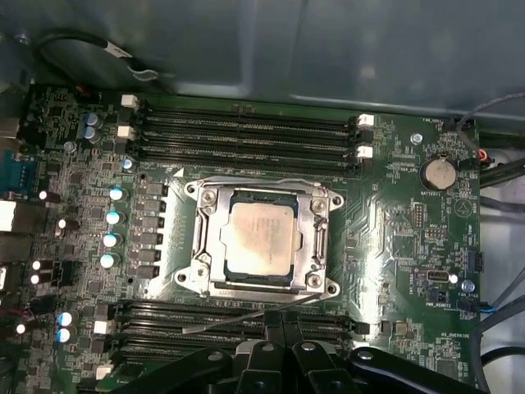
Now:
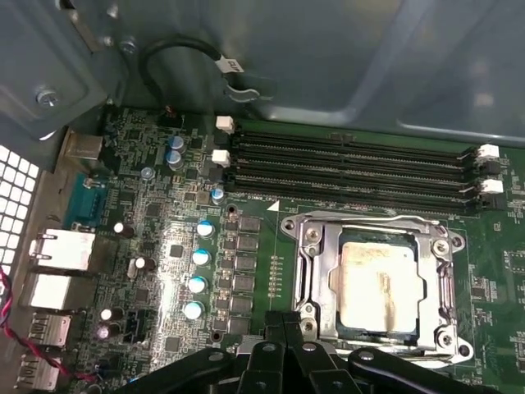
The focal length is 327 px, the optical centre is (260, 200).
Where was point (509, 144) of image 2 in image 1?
[394, 110]
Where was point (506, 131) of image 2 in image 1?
[389, 100]
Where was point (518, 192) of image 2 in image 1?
[399, 155]
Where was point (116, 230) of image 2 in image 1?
[41, 197]
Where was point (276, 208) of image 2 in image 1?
[181, 175]
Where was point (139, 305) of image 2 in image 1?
[67, 257]
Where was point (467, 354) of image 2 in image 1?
[334, 291]
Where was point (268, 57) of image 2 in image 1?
[150, 44]
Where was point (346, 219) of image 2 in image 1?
[239, 183]
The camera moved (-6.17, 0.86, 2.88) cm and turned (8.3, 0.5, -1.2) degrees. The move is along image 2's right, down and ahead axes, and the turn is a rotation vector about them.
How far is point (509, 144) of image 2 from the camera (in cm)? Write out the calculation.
Same point in image 1: (394, 110)
Lens distortion: small
With the camera's turn undone = (394, 110) rotated by (-8.3, -0.5, 1.2) degrees = (388, 162)
Parallax in x = 388 − 509 = -121 px
Pixels from centre = 388 − 260 = 128 px
Depth = (focal length × move right − pixels from centre × move ahead) ÷ parallax = (327 × (-6.17) − 128 × 2.88) ÷ (-121) = (-2017.59 − 368.64) ÷ (-121) = -2386.23 ÷ (-121) = 19.7 cm
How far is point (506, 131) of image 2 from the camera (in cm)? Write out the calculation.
Same point in image 1: (389, 100)
Lens distortion: small
With the camera's turn undone = (389, 100) rotated by (-8.3, -0.5, 1.2) degrees = (383, 153)
Parallax in x = 383 − 506 = -123 px
Pixels from centre = 383 − 260 = 123 px
Depth = (focal length × move right − pixels from centre × move ahead) ÷ parallax = (327 × (-6.17) − 123 × 2.88) ÷ (-123) = (-2017.59 − 354.24) ÷ (-123) = -2371.83 ÷ (-123) = 19.3 cm
